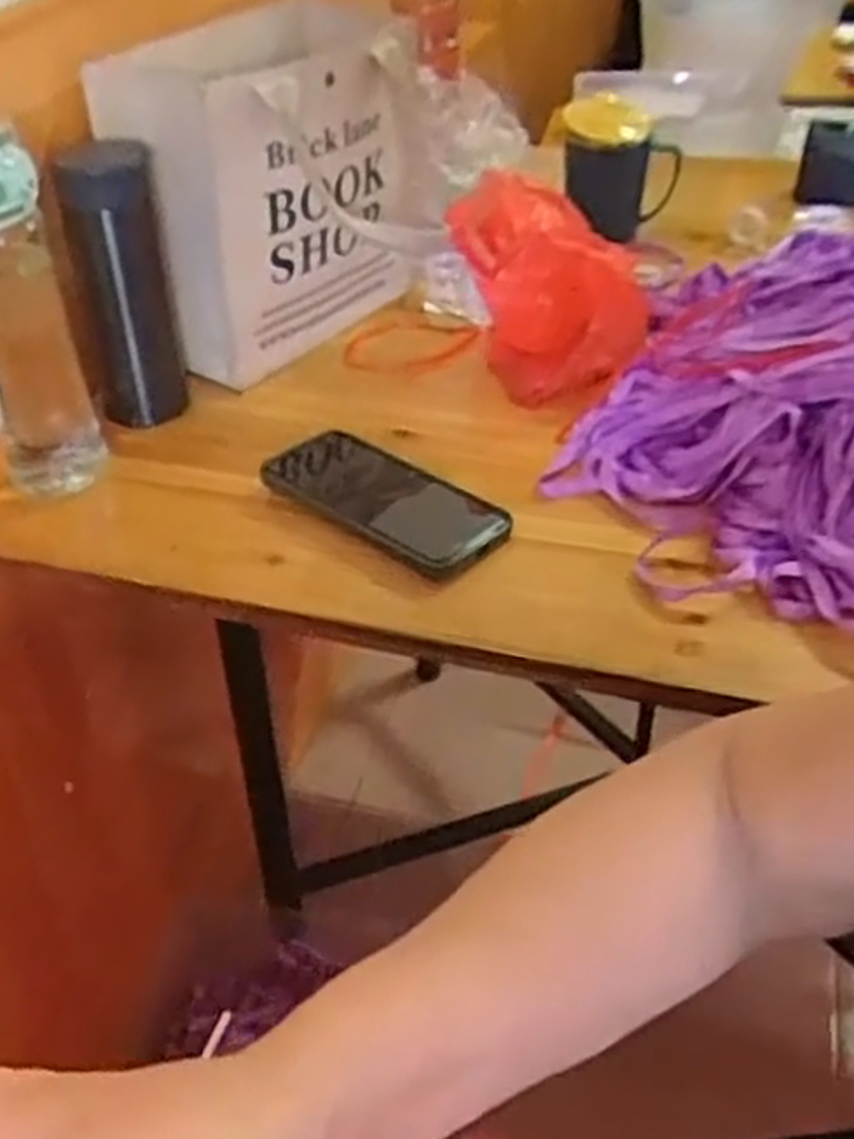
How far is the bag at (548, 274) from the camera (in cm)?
81.9
